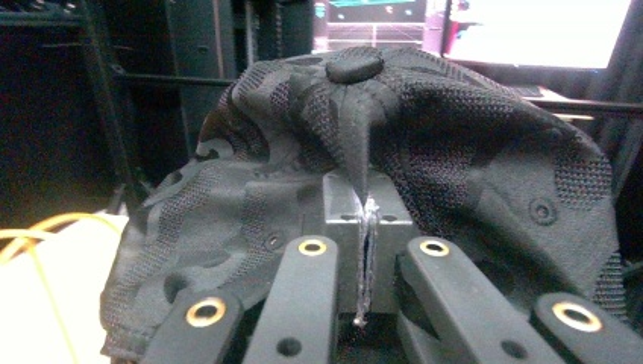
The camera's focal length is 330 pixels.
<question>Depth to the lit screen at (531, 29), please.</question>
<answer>~1.3 meters</answer>
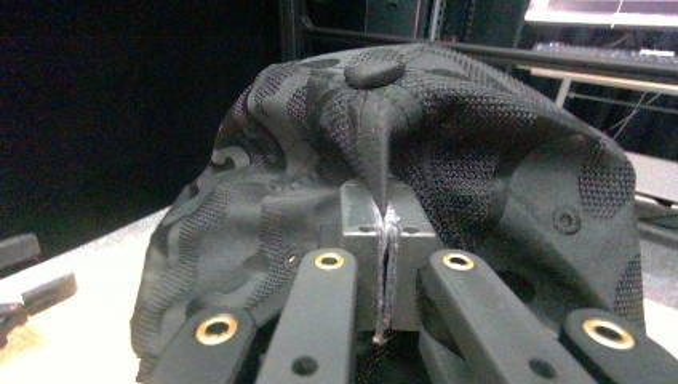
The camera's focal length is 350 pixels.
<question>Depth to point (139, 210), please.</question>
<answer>~1.2 meters</answer>
